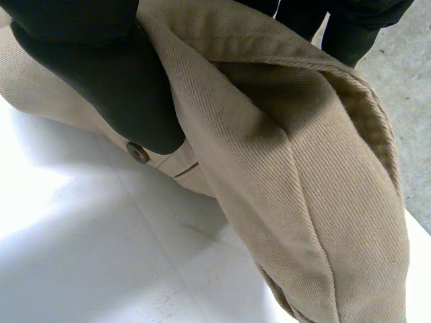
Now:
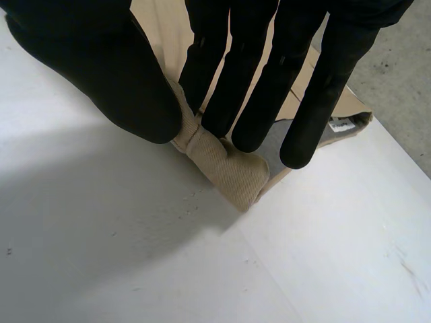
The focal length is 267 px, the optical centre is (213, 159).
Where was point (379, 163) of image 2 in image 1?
hidden
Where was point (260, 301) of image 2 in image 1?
out of view
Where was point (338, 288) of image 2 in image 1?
out of view
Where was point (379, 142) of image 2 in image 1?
hidden
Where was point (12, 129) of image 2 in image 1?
out of view
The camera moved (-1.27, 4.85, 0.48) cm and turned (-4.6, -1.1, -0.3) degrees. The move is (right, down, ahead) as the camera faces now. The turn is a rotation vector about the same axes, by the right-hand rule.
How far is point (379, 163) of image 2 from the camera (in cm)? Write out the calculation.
Match in image 1: hidden, so can't triangulate
Depth by eye ≈ 38.6 cm
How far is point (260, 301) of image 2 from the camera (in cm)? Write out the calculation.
Match in image 1: out of view, so can't triangulate
Depth by eye ≈ 14.3 cm
